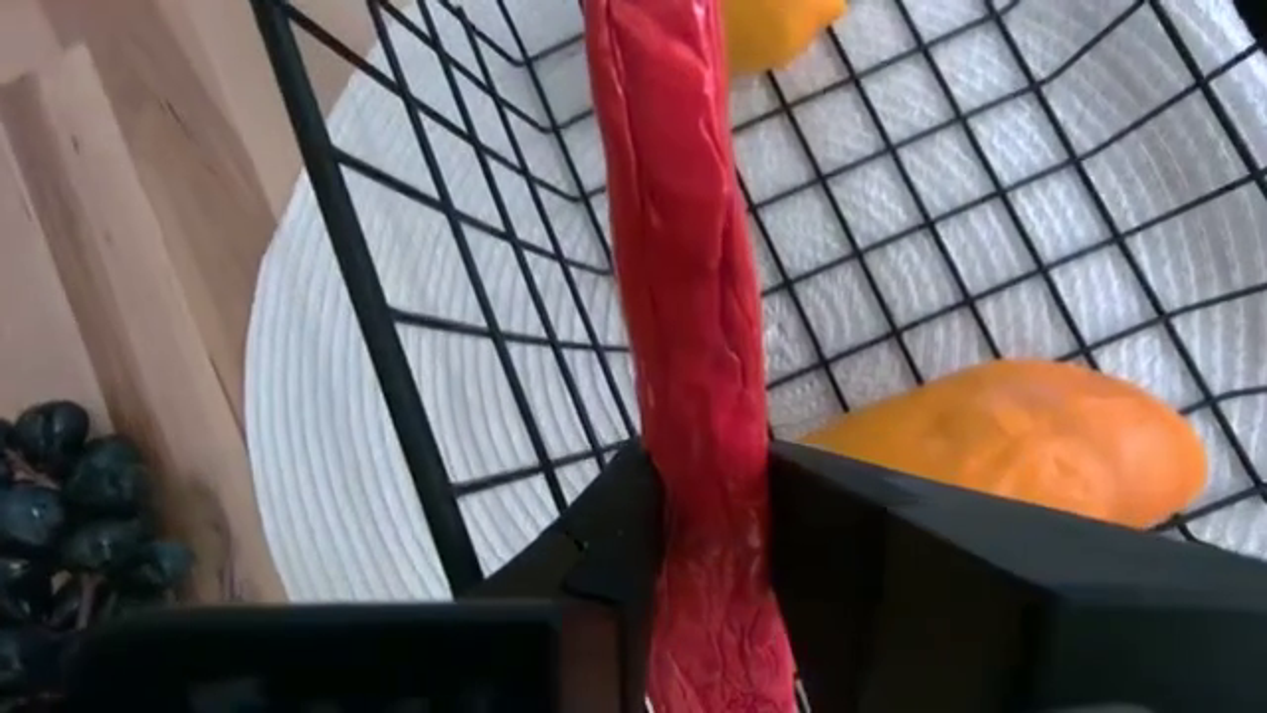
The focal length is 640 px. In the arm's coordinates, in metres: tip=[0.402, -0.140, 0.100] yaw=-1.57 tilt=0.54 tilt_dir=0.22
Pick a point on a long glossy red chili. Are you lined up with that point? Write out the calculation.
Long glossy red chili: pixel (683, 377)
Spot straight below the gripper: (708, 467)
Gap right in the image ≈ -0.002 m
Gap up in the image ≈ 0.012 m
Image right, in the arm's axes = (cos(yaw), sin(yaw)) = (cos(-1.57), sin(-1.57)) = (0.001, -1.000)
Image up, in the arm's axes = (-sin(yaw), cos(yaw)) = (1.000, 0.001)
Move = gap right × image right + gap up × image up = -0.002 × (0.001, -1.000) + 0.012 × (1.000, 0.001) = (0.012, 0.002) m
New position = tip + move = (0.402, -0.140) + (0.012, 0.002) = (0.414, -0.138) m
Distance to move = √(0.012² + 0.002²) = 0.012 m
Lined up (within 0.02 m)? 0.012 < 0.02, so yes
